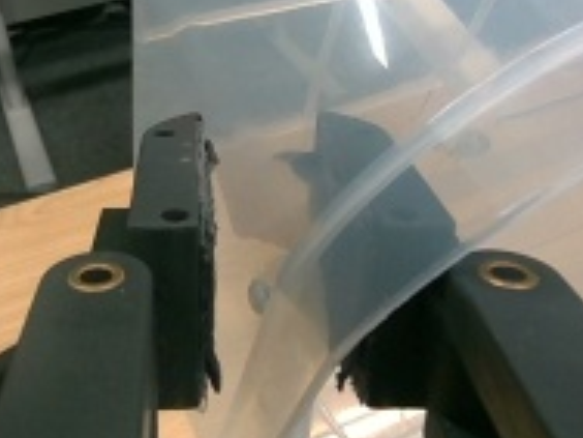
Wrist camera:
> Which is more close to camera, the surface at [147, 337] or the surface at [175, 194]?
The surface at [147, 337]
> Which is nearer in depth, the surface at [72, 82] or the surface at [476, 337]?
The surface at [476, 337]
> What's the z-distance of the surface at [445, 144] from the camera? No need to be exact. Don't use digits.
Eight centimetres
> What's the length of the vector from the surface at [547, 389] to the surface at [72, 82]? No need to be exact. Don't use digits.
One hundred ninety-five centimetres
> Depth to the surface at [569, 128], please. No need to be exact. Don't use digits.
Eight centimetres
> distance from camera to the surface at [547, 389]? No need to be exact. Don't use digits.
Six centimetres
